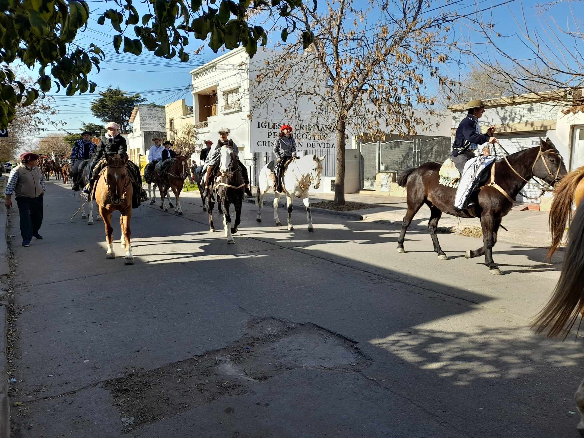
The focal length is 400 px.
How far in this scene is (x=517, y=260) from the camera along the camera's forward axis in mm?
7176

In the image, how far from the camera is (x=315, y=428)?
2.68 meters

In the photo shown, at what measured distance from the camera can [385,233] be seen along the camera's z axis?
32.4 feet

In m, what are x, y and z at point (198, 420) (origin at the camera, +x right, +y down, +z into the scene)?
(-0.65, 1.42, 2.78)

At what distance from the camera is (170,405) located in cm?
295

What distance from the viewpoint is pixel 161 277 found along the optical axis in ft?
20.5

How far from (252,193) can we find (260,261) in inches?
561

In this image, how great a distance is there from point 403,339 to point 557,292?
1.70 m

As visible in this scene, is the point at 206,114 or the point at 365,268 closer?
the point at 365,268

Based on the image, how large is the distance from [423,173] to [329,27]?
766 cm

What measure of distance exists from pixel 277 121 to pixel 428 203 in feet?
60.7

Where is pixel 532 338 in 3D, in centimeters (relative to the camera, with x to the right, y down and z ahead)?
(244, 121, 402)

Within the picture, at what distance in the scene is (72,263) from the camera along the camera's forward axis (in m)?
7.16

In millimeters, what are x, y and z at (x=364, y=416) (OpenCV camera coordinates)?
(516, 1398, 2797)

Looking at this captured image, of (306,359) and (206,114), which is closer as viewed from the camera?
(306,359)

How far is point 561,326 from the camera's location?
2.54m

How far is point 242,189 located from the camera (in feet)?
29.2

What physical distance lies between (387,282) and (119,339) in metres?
3.68

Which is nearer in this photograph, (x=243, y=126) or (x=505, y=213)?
(x=505, y=213)

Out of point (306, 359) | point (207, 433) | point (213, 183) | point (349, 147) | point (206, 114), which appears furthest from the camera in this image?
point (206, 114)

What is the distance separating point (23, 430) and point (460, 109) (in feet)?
50.3

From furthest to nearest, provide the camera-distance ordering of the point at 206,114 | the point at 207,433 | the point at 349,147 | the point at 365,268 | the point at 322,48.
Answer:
the point at 206,114 > the point at 349,147 > the point at 322,48 > the point at 365,268 > the point at 207,433

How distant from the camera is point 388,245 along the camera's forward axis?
8.46 metres
